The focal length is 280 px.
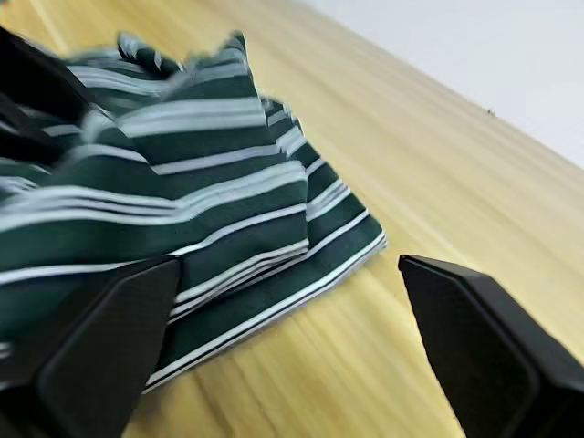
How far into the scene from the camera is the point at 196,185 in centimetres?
12.7

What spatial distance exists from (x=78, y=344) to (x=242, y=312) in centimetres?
7.0

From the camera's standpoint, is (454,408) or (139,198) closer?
(454,408)

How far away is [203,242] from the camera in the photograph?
11.5 cm

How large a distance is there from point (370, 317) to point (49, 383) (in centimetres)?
13.2

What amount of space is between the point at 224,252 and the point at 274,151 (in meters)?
0.07

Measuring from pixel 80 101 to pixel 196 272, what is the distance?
12.1 cm

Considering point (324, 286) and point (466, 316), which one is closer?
point (466, 316)

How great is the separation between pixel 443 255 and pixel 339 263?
95mm

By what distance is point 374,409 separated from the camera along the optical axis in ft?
0.38

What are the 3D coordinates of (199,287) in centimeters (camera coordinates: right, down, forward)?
(-3.6, 2.0, 10.8)

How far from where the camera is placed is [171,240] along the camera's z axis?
4.36 inches

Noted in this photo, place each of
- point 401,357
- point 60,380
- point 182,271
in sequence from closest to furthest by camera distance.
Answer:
point 60,380, point 182,271, point 401,357

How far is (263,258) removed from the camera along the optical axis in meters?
0.12

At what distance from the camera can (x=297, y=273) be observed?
140 millimetres

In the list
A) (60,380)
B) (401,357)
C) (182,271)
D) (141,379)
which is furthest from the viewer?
(401,357)

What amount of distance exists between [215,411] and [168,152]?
10.9 centimetres

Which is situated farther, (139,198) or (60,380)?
(139,198)

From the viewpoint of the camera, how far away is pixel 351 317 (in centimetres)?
14.3

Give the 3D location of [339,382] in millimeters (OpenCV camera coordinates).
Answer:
(21, 64, 120)

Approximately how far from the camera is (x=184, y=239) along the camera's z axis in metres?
0.11

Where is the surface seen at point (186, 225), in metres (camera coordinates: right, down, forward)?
(-0.044, -0.004, 0.116)

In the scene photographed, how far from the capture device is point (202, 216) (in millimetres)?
120
